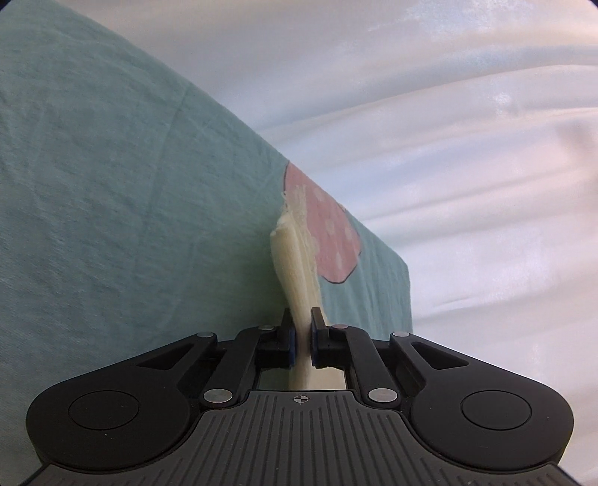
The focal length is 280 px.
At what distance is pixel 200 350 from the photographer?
8.1 centimetres

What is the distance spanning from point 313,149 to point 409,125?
0.145 m

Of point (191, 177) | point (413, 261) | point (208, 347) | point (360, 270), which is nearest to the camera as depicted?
point (208, 347)

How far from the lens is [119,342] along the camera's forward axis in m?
0.096

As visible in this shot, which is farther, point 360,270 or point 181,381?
point 360,270

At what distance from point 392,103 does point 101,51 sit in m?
0.338

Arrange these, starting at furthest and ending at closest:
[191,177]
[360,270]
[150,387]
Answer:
[360,270]
[191,177]
[150,387]

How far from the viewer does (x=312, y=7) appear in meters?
0.226

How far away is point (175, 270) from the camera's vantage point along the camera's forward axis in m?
0.133

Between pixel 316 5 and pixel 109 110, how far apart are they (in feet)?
0.838

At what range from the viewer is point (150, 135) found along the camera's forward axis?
0.430ft

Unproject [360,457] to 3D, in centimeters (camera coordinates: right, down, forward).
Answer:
(1.1, 4.0, 4.1)

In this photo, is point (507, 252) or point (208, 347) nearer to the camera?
point (208, 347)

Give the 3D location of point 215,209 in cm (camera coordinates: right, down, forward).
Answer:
(-5.3, -2.3, 16.5)

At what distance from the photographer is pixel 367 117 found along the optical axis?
1.141 feet

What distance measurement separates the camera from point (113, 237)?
0.106 meters

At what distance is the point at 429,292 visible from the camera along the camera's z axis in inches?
16.00

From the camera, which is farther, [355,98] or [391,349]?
[355,98]

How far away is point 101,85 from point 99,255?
9.5 centimetres

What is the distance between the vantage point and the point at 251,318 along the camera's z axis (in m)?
0.169

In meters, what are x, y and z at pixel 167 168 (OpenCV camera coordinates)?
(-0.073, -0.043, 0.138)

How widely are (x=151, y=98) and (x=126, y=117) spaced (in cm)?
2.7

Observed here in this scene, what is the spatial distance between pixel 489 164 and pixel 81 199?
447 mm
